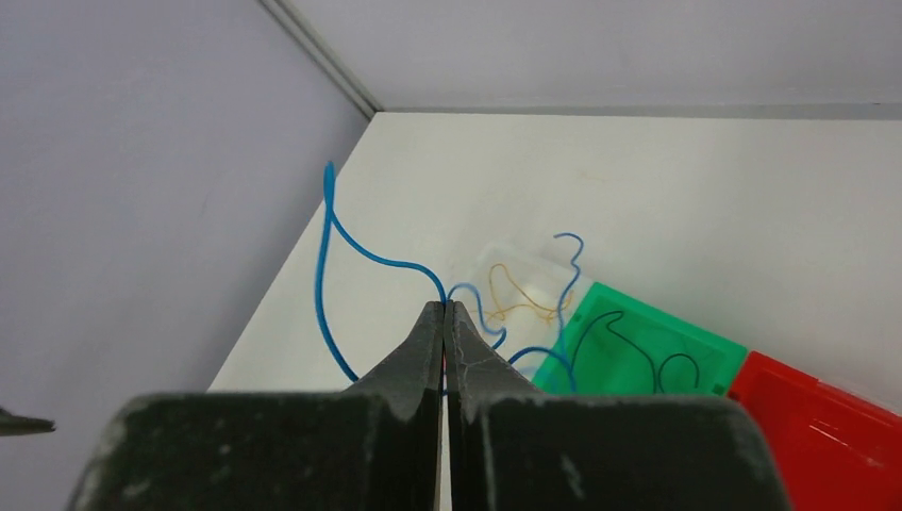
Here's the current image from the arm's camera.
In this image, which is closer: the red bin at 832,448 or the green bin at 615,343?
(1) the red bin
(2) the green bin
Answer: (1)
